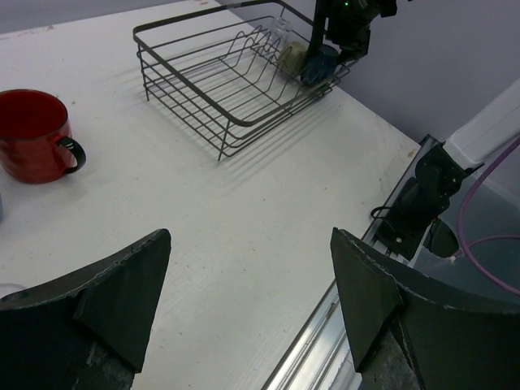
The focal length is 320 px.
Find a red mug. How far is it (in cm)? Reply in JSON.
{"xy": [38, 148], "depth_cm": 36.1}
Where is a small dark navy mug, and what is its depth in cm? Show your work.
Location: (320, 67)
Endpoints: (311, 58), (329, 75)
Span in the image = sqrt((329 - 311)^2 + (75 - 58)^2) = 25 px
True span ≈ 5.3 cm
Distance = focal length * true span / span in the image = 320 * 5.3 / 25 = 67.8 cm
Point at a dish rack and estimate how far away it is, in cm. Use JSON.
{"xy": [217, 76], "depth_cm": 65.9}
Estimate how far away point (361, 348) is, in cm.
10.3
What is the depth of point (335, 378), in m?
0.375
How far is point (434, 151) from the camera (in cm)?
47.5
